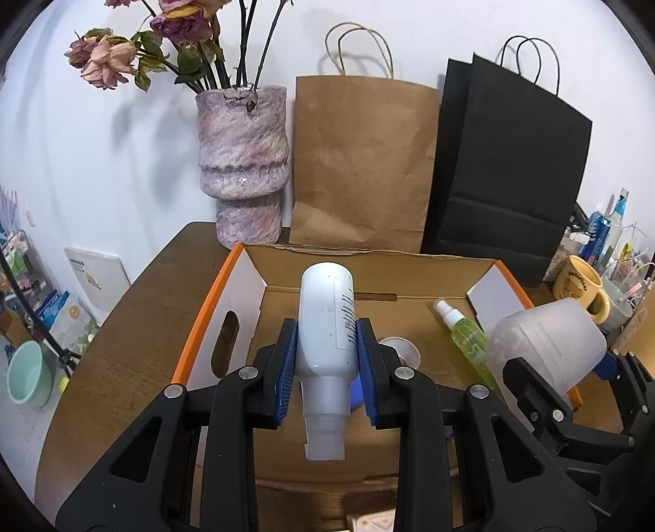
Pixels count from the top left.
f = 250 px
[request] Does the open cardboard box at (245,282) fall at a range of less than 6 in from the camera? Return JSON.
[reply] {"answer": false}
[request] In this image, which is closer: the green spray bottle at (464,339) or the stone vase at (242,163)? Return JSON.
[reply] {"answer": "green spray bottle"}
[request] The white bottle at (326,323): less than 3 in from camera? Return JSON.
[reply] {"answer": false}
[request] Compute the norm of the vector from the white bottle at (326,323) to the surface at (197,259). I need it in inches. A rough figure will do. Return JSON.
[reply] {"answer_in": 12}
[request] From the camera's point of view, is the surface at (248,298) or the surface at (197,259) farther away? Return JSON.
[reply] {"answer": "surface at (197,259)"}
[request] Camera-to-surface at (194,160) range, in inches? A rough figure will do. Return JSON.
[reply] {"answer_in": 15}
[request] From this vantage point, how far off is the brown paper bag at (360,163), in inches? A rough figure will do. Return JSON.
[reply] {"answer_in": 13}
